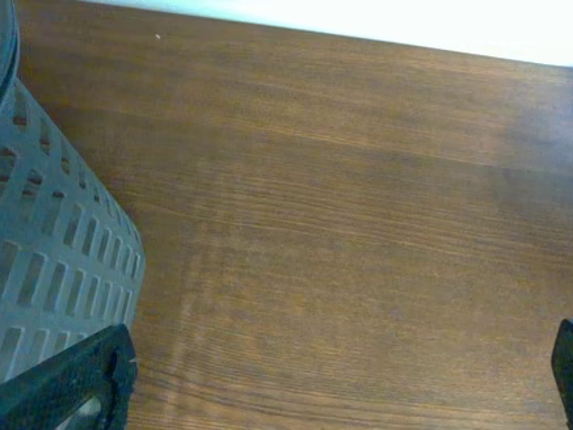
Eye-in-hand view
how far forward along the tool axis is the grey slatted basket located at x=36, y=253 relative to the finger tips
=> 11.4 cm
How far sideways must you move the gripper to be aligned with the grey slatted basket?
=> Left by 16.2 cm
